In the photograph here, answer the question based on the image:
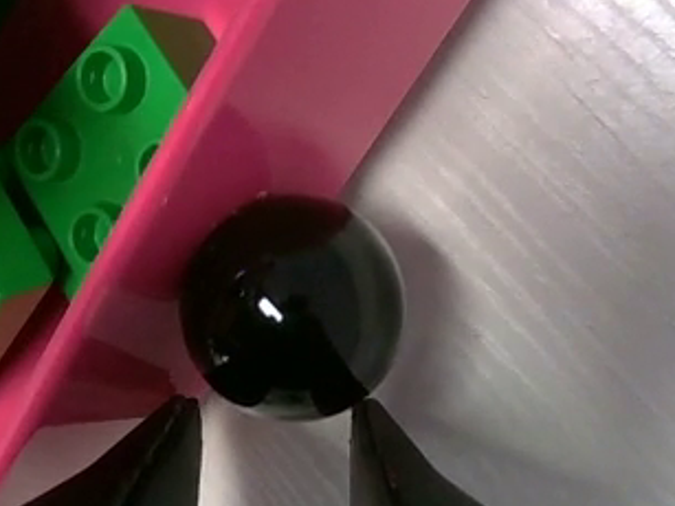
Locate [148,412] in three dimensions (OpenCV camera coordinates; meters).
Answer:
(-0.031, 0.027, 0.141)

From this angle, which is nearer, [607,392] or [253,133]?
[253,133]

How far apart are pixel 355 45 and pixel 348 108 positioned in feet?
0.037

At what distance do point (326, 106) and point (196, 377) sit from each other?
2.11 inches

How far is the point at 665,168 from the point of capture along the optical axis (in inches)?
4.97

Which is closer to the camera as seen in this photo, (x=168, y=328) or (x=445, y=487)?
(x=445, y=487)

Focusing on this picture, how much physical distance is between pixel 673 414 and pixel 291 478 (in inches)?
2.69

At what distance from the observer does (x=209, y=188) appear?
0.111 m

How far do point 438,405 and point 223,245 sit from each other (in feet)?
0.170

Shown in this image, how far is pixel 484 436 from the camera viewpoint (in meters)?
0.141

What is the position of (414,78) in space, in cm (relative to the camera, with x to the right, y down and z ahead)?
(1.1, -2.6, 13.2)

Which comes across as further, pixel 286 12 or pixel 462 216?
pixel 462 216

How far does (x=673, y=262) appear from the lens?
0.416 feet

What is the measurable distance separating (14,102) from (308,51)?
0.076 meters

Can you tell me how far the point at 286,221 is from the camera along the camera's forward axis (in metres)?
0.113

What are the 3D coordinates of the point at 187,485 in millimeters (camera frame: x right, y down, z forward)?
(-24, 37, 133)

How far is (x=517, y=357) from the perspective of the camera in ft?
0.452

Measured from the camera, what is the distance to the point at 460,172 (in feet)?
0.457

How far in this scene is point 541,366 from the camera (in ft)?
0.448

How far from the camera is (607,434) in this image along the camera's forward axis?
133 mm
